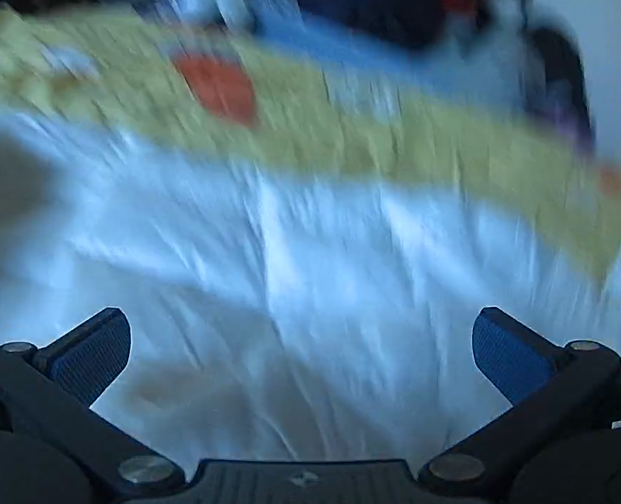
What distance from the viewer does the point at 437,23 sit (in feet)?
4.87

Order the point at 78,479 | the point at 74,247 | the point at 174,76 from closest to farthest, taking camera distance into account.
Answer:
the point at 78,479 → the point at 74,247 → the point at 174,76

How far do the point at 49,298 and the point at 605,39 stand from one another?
85.70 inches

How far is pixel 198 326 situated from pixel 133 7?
594 mm

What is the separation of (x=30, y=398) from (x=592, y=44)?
2234mm

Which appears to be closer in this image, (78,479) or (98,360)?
(78,479)

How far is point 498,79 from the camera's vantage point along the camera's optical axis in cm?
156.1

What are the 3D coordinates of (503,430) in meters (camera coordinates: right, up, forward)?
(0.028, -0.027, 0.072)

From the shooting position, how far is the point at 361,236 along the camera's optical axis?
34.5 cm

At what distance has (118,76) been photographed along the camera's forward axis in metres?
0.43

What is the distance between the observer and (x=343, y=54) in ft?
2.37

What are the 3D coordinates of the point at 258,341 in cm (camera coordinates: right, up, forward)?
(-2.5, -4.3, 25.3)

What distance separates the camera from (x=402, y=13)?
1.38 m

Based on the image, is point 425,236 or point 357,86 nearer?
point 425,236

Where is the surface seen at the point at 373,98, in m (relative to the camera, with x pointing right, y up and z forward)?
(0.075, 0.181, 0.606)

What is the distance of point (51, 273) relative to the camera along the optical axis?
0.763ft

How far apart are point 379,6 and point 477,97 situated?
43.8 centimetres

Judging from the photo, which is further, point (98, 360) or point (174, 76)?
point (174, 76)

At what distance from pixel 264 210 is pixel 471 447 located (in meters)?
0.27

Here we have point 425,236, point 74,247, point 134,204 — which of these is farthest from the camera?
point 425,236

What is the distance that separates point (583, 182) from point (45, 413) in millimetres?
694

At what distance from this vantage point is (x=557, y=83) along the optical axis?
1719mm

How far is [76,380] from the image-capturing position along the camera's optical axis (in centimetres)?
10.5
